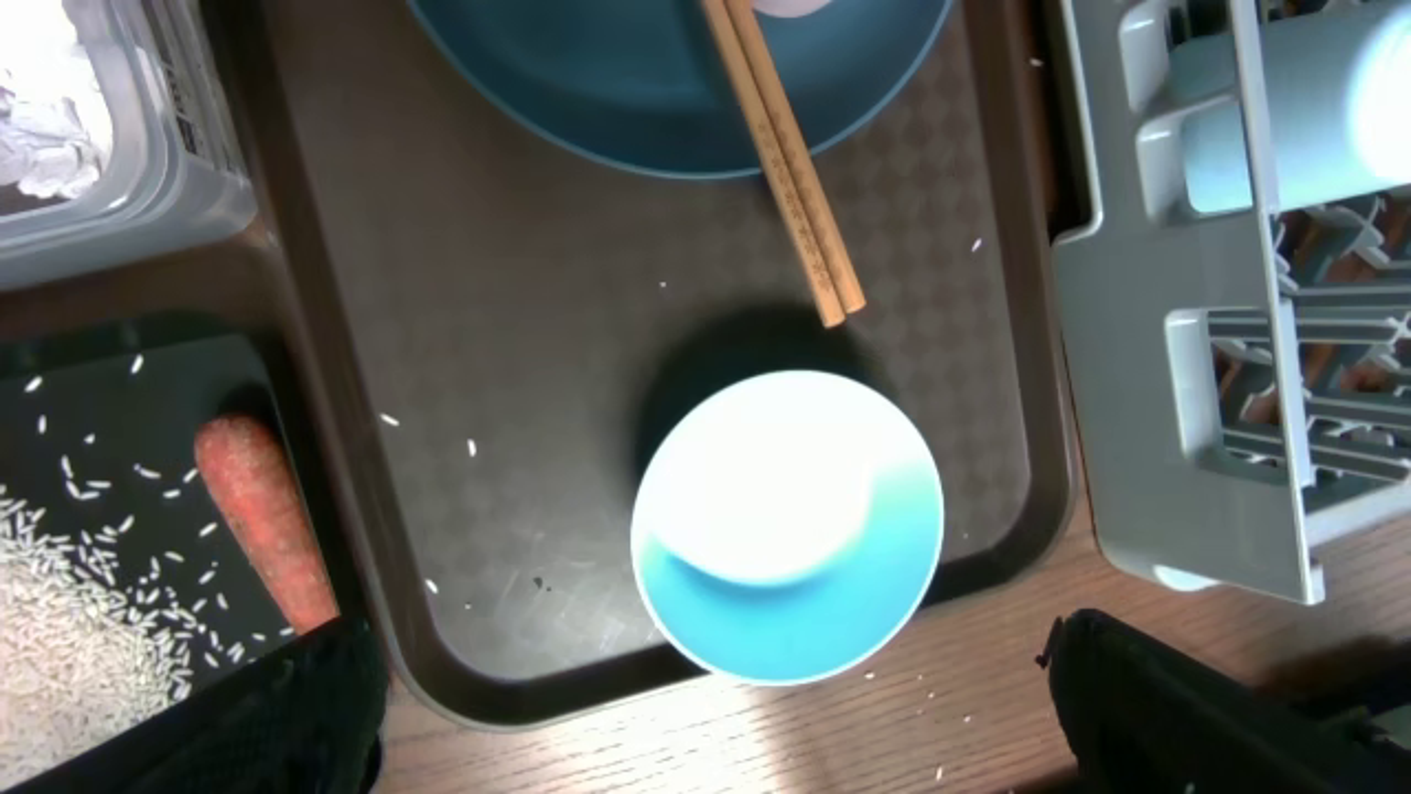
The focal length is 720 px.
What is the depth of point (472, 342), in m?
0.280
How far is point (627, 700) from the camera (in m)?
0.304
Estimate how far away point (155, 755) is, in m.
0.061
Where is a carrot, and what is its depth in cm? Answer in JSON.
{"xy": [243, 462], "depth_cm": 24.7}
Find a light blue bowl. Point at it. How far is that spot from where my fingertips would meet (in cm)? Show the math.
Where the fingertips would meet: pixel (703, 652), depth ≈ 9.5 cm
Light blue bowl: pixel (785, 631), depth ≈ 29.3 cm
Ahead = object depth - fingertip depth = 29.3 - 9.5 = 19.8 cm
Right of the fingertips ≈ 3.2 cm
Down from the fingertips ≈ 6.2 cm
Total distance = √(ahead² + right² + down²) = √(19.8² + 3.2² + 6.2²) = 21.0 cm
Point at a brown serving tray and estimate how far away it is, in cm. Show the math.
Location: (536, 294)
Edge pixels: (303, 379), (1042, 200)
Span in the image = √((1042 - 303)² + (379 - 200)²) = 760 px
Physical span ≈ 30.7 cm
Depth = focal length × physical span / span in the image = 720 × 30.7 / 760 = 29.1 cm
